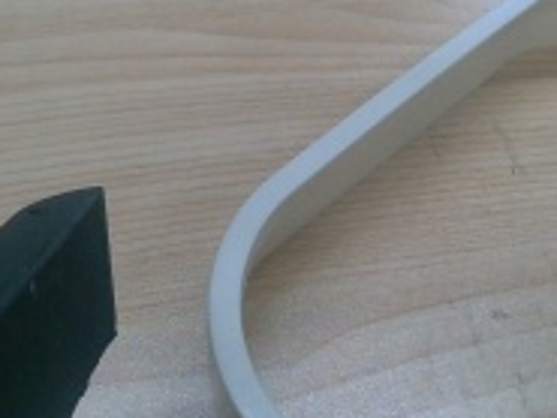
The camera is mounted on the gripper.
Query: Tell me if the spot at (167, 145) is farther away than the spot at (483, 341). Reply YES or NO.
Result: YES
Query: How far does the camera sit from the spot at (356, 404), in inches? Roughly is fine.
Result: 6
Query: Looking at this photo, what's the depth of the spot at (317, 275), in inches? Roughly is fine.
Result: 6
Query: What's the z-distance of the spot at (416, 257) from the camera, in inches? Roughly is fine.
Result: 6
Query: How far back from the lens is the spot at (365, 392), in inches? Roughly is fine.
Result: 6
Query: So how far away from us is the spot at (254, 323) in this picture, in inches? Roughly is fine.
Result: 6
